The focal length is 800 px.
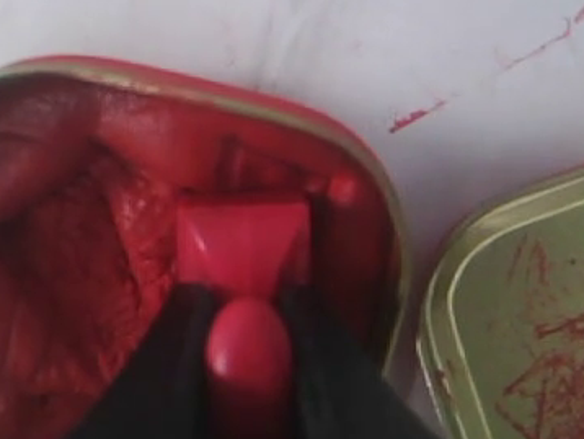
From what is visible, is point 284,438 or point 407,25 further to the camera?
point 407,25

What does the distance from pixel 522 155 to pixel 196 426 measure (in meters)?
0.101

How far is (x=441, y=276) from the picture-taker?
0.539 ft

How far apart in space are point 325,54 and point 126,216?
0.049 m

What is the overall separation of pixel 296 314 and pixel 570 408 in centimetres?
8.9

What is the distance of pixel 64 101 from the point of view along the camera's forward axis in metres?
0.139

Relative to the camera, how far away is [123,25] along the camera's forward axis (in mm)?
148

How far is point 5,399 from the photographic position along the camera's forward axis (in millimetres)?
143

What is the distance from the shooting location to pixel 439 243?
164mm

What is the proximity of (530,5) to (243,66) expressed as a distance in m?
0.058

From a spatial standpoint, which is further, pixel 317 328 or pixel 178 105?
pixel 178 105

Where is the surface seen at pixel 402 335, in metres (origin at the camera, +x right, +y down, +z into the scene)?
(0.022, 0.023, 0.166)

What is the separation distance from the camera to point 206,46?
5.92 inches

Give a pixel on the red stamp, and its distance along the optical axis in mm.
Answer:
[240,242], 118 mm

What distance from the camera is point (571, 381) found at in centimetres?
17.2

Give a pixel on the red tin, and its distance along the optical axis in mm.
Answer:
(144, 79), 140 mm

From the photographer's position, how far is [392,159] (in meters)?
0.161

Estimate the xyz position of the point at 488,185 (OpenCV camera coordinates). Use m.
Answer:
(0.039, -0.007, 0.164)

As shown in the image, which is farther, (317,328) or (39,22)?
(39,22)
